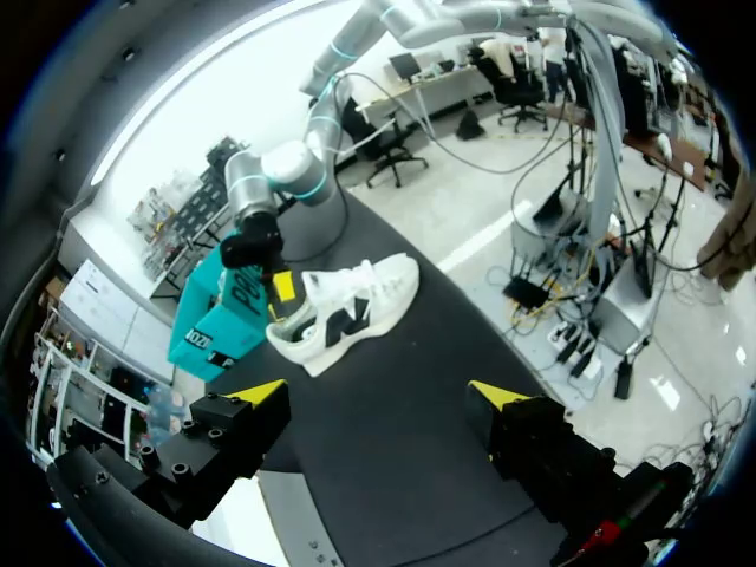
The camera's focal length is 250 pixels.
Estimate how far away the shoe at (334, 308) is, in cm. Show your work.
Actual span ≈ 27.9 cm
Edge pixels: (274, 346), (414, 259)
Span in the image = √((414 − 274)² + (346 − 259)²) = 165 px
Depth = focal length × actual span ÷ span in the image = 250 × 27.9 ÷ 165 = 42.3 cm
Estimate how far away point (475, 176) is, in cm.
186.5
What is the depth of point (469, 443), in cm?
26.8
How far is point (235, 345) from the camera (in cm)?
53.8
